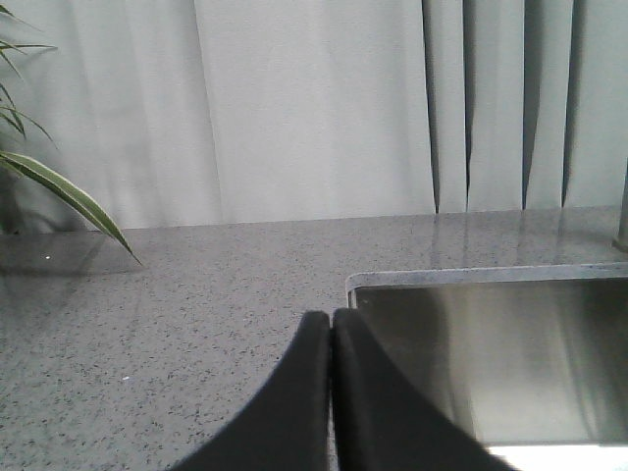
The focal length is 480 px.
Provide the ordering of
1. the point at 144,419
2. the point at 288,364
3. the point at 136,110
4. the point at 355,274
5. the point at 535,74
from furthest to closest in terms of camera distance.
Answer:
the point at 136,110, the point at 535,74, the point at 355,274, the point at 144,419, the point at 288,364

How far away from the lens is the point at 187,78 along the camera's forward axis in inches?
23.26

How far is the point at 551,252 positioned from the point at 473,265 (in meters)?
0.09

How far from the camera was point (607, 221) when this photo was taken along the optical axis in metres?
0.56

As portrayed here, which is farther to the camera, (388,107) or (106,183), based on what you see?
(106,183)

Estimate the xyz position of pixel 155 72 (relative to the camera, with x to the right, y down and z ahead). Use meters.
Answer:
(-0.178, -0.177, 0.593)

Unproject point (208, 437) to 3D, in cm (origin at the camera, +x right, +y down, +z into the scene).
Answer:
(-5.3, 12.4, 27.6)

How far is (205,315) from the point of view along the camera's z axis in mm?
409

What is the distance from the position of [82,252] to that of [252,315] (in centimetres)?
28.4

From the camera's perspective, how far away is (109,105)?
612 millimetres

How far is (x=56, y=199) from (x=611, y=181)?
0.71m

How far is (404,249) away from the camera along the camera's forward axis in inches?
20.42

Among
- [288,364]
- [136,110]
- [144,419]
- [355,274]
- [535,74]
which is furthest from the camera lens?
[136,110]

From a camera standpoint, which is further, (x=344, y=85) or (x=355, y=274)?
(x=344, y=85)

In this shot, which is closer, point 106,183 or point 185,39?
point 185,39

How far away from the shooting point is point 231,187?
625 millimetres

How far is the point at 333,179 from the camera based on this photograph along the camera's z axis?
61.9 centimetres

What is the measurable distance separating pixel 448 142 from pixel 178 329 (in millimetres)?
392

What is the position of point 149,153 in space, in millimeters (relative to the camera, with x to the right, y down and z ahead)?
(-195, -82, 626)

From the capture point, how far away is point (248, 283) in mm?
464

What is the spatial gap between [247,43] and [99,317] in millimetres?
346

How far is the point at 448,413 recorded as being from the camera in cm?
41.2

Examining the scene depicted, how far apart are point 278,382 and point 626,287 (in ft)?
1.61
